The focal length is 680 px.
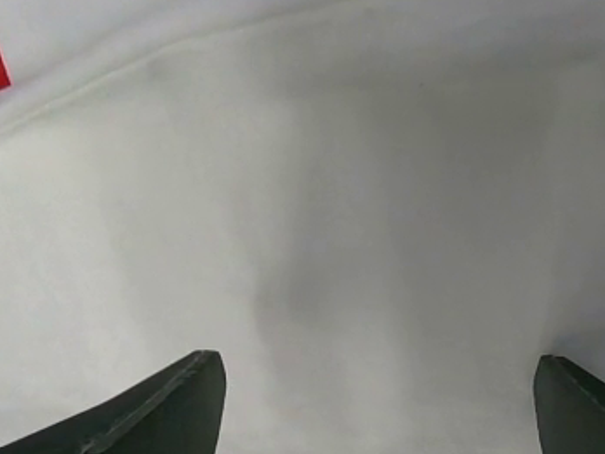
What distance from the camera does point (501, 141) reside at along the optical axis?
13.4 centimetres

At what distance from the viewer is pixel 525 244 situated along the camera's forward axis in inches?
5.41

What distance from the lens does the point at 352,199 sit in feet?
0.501

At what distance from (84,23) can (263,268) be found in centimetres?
7.0

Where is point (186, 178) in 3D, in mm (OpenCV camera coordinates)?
(-27, -11, 171)

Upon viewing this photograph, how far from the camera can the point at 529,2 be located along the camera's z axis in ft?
0.407

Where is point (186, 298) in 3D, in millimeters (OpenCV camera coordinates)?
(-30, 19, 183)

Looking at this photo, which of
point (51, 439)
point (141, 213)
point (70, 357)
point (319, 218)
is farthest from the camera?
point (70, 357)

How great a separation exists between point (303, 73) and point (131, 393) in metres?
0.074

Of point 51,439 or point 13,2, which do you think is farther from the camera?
point 13,2

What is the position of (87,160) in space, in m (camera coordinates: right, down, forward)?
(-0.054, -0.016, 0.182)

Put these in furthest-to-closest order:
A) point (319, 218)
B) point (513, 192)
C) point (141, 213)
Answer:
point (141, 213) > point (319, 218) > point (513, 192)

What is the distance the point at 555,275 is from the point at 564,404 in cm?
2.8

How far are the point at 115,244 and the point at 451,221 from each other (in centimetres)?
9.2

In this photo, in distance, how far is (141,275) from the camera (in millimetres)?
187

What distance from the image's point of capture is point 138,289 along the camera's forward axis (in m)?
0.190

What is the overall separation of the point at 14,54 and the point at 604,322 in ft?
0.506

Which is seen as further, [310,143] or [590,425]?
[310,143]

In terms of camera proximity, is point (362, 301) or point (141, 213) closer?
point (362, 301)

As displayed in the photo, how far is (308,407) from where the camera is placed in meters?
0.177

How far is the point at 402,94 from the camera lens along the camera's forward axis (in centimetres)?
14.0

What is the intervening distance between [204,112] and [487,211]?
0.226 ft

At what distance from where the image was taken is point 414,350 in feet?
0.516
